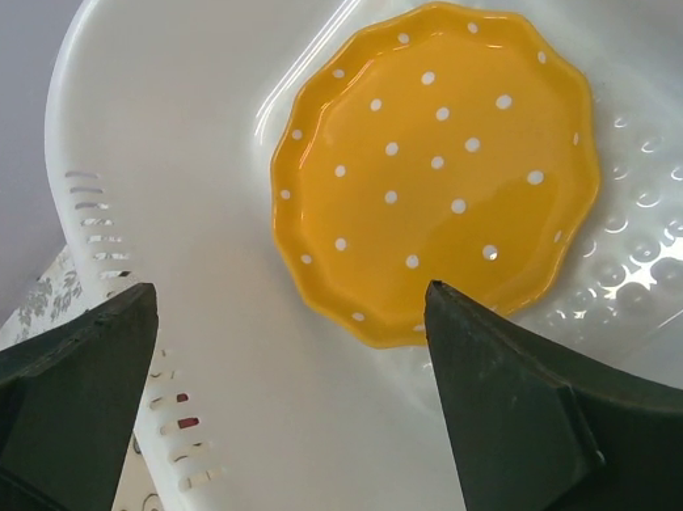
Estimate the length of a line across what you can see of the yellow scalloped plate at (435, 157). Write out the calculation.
True size ≈ 19.1 cm
Opposite edges: (274, 227), (591, 116)
Apparent size = √((591 − 274)² + (227 − 116)²) = 336 px
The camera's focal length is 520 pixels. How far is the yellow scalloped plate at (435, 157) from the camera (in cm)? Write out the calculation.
Distance from the camera = focal length × true size / apparent size = 520 × 19.1 / 336 = 29.6 cm
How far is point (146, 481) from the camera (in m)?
0.38
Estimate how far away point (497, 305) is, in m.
0.26
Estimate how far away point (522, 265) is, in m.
0.26
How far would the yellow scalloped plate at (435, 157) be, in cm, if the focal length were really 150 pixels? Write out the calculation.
Distance from the camera = focal length × true size / apparent size = 150 × 19.1 / 336 = 8.5 cm
